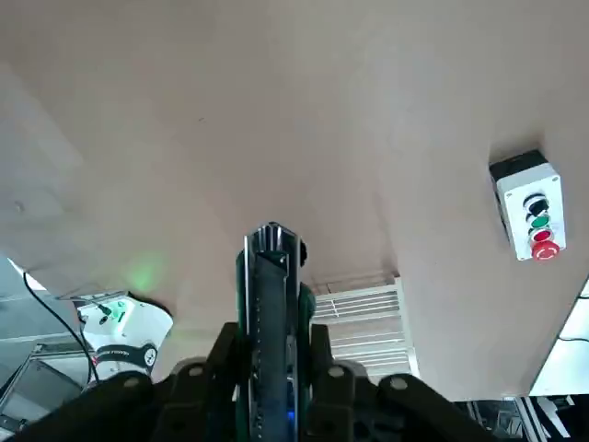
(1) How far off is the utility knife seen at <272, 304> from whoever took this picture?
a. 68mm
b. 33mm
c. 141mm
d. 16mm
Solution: c. 141mm
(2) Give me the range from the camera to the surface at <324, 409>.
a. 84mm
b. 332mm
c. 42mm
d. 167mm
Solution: a. 84mm
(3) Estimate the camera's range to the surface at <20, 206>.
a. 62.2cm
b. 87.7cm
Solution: a. 62.2cm
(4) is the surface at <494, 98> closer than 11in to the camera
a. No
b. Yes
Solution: a. No
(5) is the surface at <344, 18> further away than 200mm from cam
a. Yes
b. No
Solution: a. Yes
